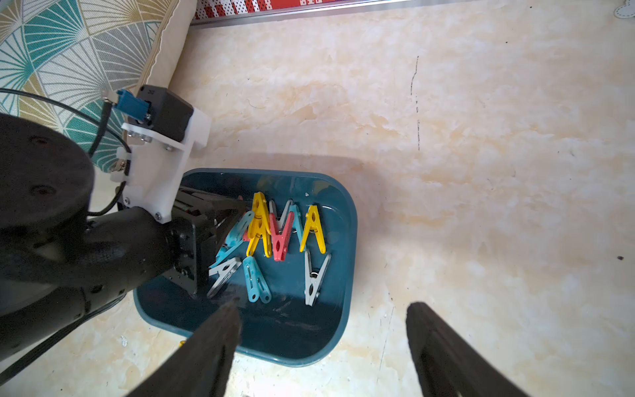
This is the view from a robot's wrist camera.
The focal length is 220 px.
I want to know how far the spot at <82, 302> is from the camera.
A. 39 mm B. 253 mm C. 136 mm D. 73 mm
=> C
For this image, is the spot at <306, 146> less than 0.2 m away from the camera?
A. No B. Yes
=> A
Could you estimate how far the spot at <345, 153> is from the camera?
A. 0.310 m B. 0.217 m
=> A
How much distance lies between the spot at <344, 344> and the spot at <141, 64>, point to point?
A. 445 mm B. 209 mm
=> A
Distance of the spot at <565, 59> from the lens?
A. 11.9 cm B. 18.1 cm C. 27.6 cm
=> C
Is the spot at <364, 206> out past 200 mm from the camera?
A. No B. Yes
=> B
